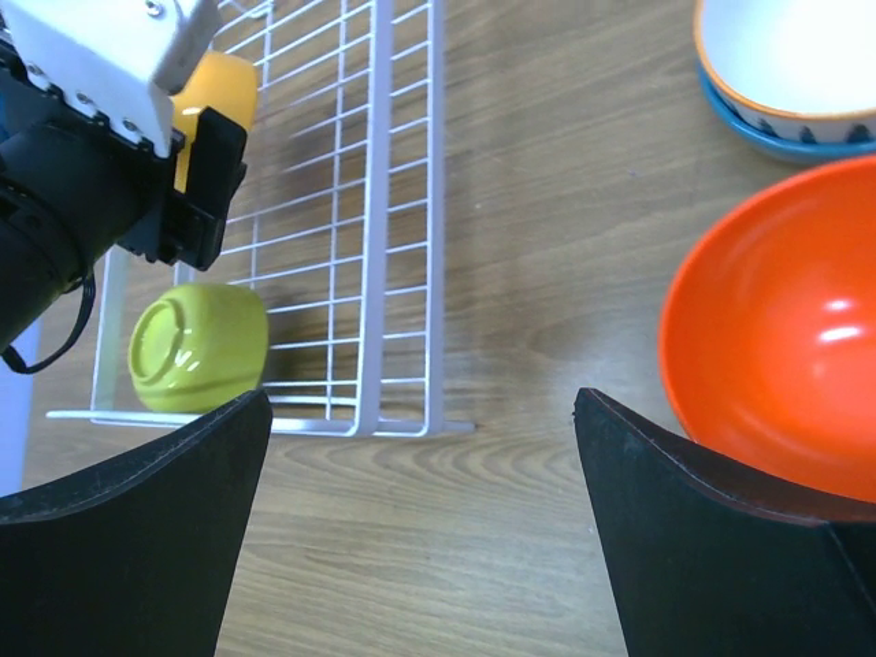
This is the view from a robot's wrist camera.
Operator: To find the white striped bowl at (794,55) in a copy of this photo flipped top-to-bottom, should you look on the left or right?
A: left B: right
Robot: B
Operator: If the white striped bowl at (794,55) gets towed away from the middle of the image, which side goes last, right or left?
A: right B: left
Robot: B
